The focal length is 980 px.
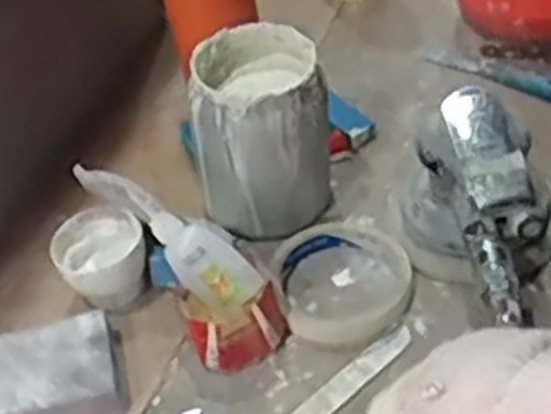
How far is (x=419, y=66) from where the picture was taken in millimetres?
821

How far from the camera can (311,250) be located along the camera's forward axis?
0.670 m

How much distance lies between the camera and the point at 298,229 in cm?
68.0

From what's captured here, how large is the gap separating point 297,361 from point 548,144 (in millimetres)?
250

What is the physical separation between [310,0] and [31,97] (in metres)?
0.281

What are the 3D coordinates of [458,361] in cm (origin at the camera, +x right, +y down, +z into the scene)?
(8.3, 7.0, 44.5)

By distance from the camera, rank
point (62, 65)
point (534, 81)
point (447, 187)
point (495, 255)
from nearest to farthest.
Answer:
point (495, 255)
point (447, 187)
point (534, 81)
point (62, 65)

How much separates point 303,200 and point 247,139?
0.223ft

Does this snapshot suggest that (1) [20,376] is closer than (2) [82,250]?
Yes

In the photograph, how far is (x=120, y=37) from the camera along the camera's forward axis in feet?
2.780

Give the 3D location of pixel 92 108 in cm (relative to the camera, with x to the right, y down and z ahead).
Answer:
(-16.2, -8.7, 86.3)

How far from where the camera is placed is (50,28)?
84.6 cm

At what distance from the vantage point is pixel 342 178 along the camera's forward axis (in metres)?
0.732

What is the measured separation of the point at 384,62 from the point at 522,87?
119 millimetres

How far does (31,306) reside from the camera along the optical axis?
0.671 metres

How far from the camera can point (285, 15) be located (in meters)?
0.967

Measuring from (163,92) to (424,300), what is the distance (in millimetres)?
336

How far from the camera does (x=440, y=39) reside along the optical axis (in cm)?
85.1

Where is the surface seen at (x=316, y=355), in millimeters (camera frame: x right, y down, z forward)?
(25, 93, 611)

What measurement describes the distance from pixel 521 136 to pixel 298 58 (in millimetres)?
158

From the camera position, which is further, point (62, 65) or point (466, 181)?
point (62, 65)

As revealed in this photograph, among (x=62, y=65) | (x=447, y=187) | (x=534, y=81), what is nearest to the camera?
(x=447, y=187)

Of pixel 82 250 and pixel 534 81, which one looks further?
pixel 534 81
